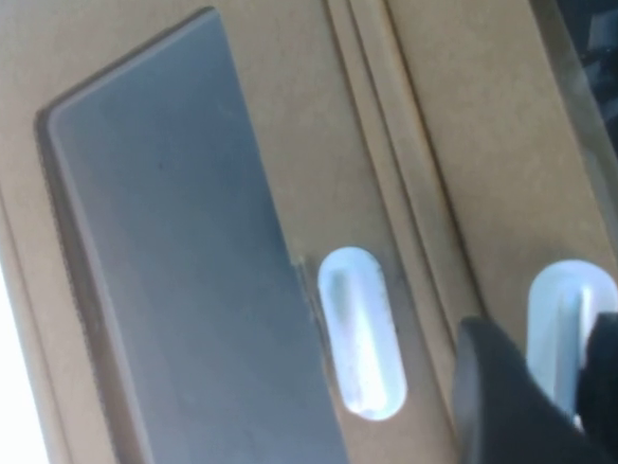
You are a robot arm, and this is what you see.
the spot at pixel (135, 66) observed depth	17.6 centimeters
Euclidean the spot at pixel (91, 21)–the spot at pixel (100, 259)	6.7 centimeters
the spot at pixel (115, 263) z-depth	18.5 centimeters
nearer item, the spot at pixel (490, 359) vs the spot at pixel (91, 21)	the spot at pixel (490, 359)
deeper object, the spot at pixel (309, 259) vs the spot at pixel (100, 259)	the spot at pixel (100, 259)
